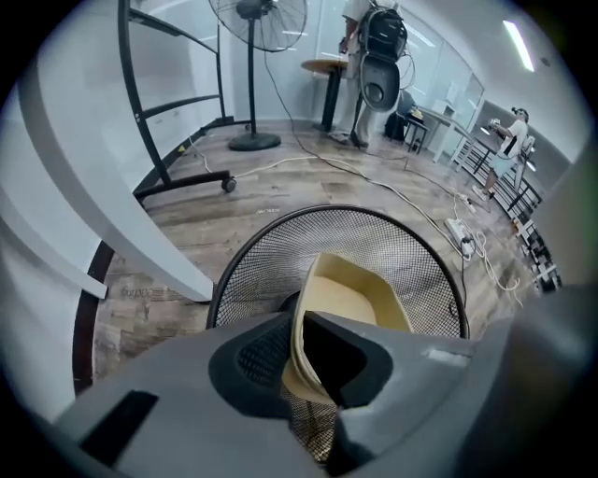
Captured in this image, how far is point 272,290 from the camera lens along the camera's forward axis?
35.0 cm

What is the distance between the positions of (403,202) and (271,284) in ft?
2.51

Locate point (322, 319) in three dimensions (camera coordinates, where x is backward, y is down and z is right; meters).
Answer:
(-0.086, 0.052, 0.015)

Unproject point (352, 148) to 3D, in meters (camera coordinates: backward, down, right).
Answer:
(-1.065, -0.813, 0.461)

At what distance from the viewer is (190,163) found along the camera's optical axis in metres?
0.75

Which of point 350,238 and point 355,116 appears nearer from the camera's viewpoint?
point 350,238

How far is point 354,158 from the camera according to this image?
924mm

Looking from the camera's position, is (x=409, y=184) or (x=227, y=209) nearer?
(x=227, y=209)

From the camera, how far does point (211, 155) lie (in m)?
0.82

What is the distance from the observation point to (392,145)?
1.51m

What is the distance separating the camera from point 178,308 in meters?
0.29

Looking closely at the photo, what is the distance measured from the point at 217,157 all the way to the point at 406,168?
1.53 m

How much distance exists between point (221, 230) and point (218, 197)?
7.84 inches

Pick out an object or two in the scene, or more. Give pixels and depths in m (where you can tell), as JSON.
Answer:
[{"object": "container", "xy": [360, 297], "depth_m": 0.177}, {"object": "bin", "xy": [384, 233]}, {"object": "standing fan", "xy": [266, 23]}]

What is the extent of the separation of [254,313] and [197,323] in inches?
6.03

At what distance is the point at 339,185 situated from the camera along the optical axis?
25.93 inches

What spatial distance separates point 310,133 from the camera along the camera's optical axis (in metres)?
1.26

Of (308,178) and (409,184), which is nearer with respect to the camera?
(308,178)
